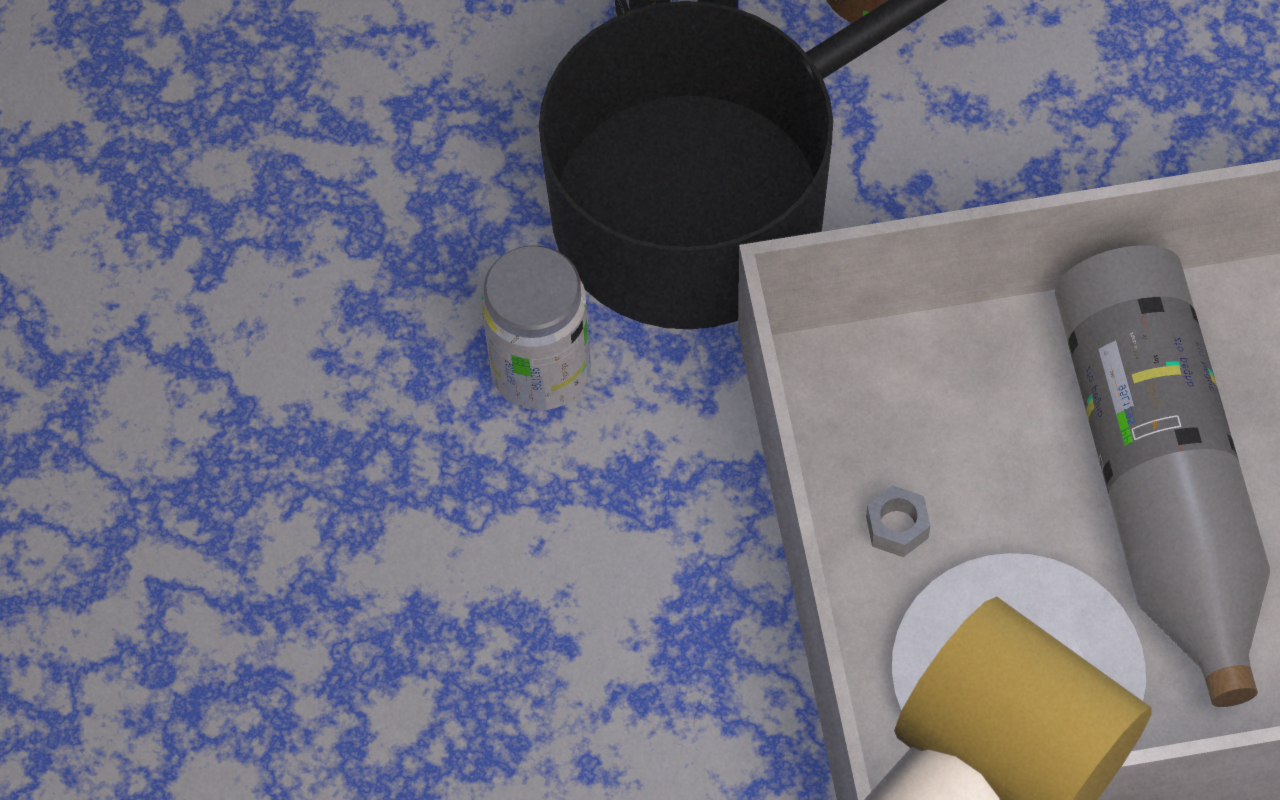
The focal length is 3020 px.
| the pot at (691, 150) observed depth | 2.17 meters |
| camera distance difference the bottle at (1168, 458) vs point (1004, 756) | 0.71 meters |
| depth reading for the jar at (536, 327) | 1.98 meters |
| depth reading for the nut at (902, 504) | 2.03 meters |
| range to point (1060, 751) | 1.24 meters |
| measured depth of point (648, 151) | 2.17 meters |
